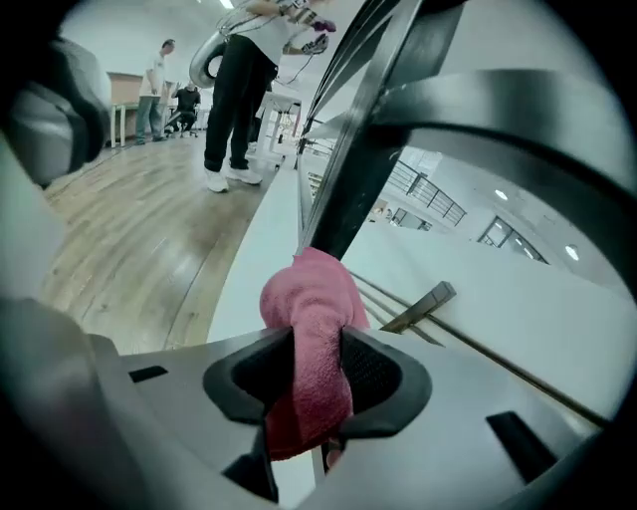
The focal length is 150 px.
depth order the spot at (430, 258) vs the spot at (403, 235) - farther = The spot at (403, 235)
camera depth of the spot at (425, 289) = 1.4 m
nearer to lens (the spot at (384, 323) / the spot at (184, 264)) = The spot at (184, 264)
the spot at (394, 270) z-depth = 1.9 m
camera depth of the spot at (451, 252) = 1.2 m
